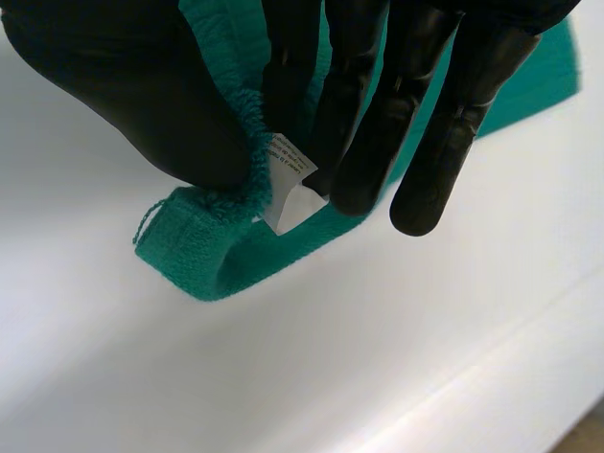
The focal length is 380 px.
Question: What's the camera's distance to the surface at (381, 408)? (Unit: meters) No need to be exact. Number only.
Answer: 0.31

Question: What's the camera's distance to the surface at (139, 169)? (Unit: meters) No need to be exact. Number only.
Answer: 0.21

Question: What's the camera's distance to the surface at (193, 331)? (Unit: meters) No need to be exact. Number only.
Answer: 0.23

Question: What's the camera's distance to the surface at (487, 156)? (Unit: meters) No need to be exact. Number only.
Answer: 0.31

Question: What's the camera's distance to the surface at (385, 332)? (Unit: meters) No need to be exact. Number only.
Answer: 0.30

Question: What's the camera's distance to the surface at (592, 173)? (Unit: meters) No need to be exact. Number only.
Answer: 0.36

